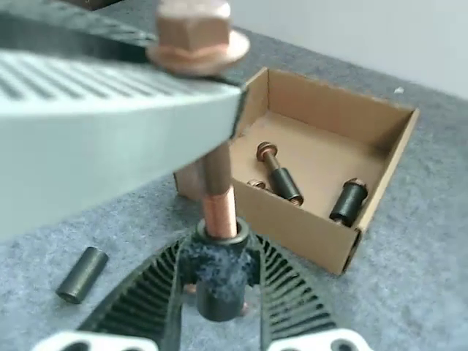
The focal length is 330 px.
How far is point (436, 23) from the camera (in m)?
0.368
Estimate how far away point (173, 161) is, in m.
0.055
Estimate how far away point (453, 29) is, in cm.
36.1
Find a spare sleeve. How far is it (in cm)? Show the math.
Pixel: (82, 274)
Opposite edges: (72, 268), (94, 283)
Size in pixels = √((94 − 72)² + (283 − 268)²) = 27 px
Actual size ≈ 1.9 cm
Depth = focal length × actual size ÷ size in pixels = 330 × 1.9 ÷ 27 = 23.2 cm
